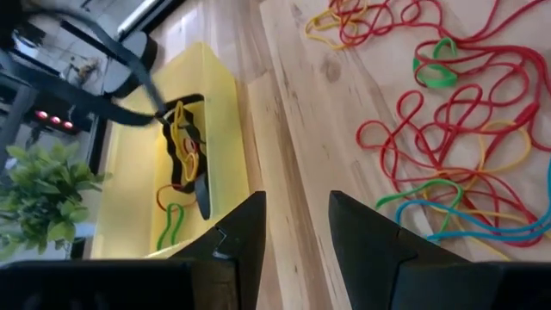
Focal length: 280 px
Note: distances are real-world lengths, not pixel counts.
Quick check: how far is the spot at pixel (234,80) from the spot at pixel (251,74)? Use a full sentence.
The actual distance between the spot at pixel (234,80) and the spot at pixel (251,74) is close to 0.030m.
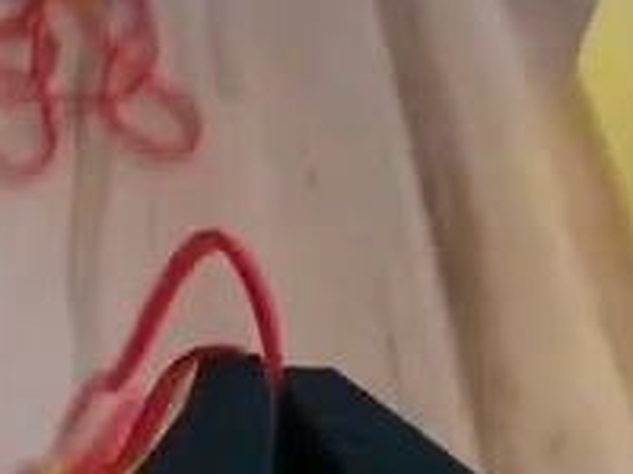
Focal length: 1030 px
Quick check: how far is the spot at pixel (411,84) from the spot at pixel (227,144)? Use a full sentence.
The actual distance between the spot at pixel (411,84) and the spot at pixel (227,144) is close to 0.066m.
